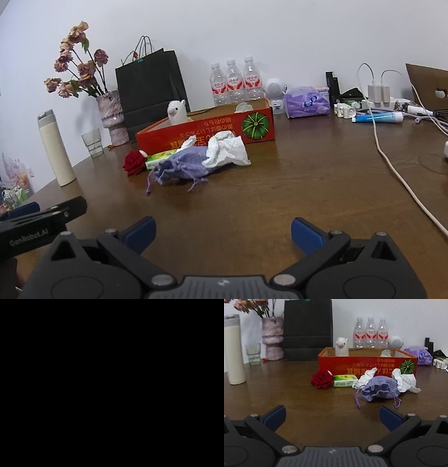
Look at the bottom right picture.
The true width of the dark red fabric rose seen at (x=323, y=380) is 57 mm.
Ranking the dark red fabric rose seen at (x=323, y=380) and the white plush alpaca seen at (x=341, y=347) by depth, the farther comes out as the white plush alpaca.
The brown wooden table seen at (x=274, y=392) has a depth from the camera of 357 mm.
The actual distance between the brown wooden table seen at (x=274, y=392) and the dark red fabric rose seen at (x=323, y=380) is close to 130 mm.
